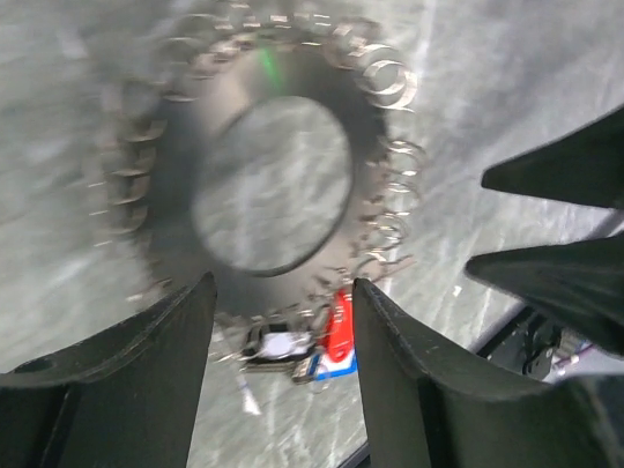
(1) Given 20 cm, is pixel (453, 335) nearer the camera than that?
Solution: No
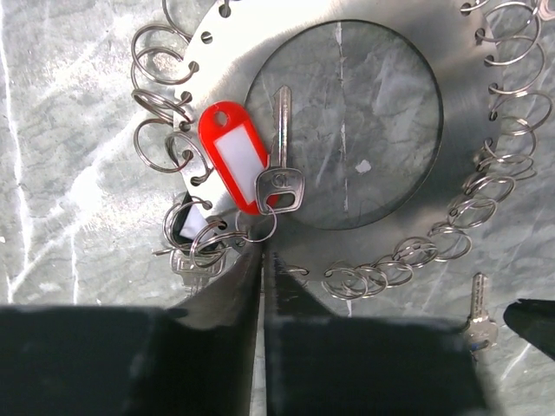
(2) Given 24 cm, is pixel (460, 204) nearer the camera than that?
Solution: Yes
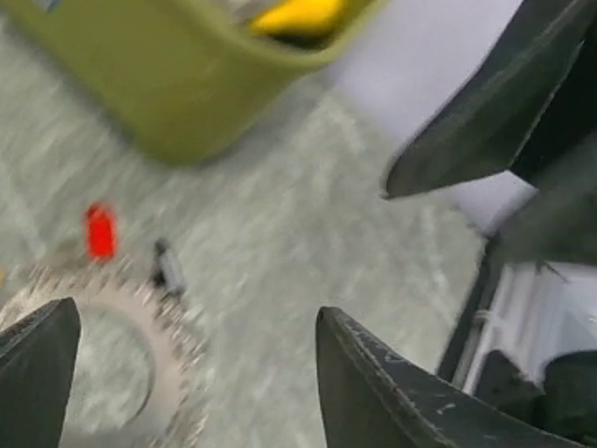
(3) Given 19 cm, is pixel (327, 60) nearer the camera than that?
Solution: No
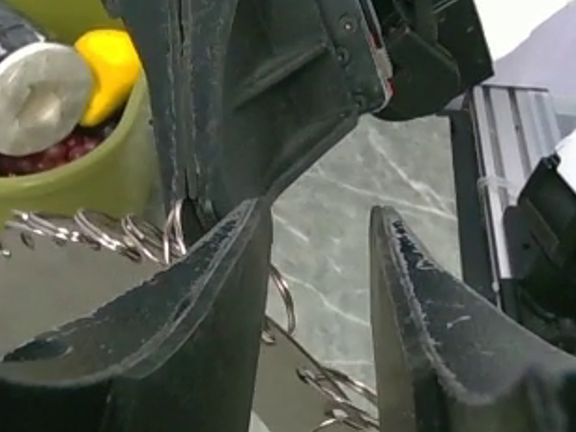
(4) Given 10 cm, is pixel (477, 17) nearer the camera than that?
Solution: No
